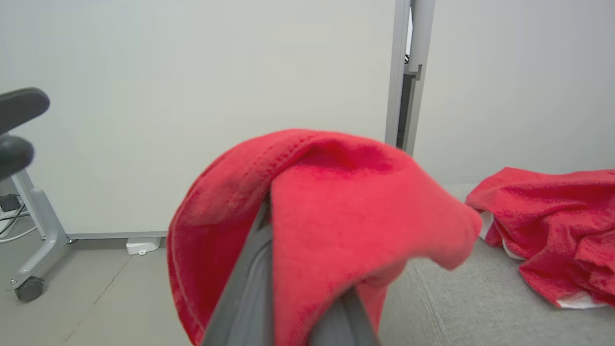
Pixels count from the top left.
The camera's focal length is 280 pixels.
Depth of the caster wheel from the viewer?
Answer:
about 67.6cm
